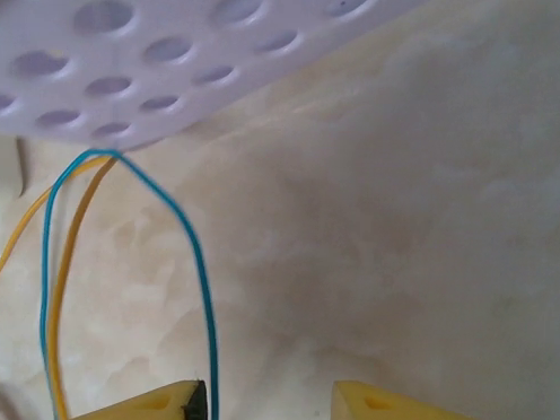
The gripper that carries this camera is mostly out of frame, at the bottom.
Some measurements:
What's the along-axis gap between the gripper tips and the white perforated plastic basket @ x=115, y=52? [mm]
13 mm.
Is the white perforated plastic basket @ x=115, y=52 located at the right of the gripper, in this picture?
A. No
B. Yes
A
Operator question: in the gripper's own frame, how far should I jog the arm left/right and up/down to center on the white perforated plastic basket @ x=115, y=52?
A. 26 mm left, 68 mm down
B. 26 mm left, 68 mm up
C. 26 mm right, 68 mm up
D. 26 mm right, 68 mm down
B
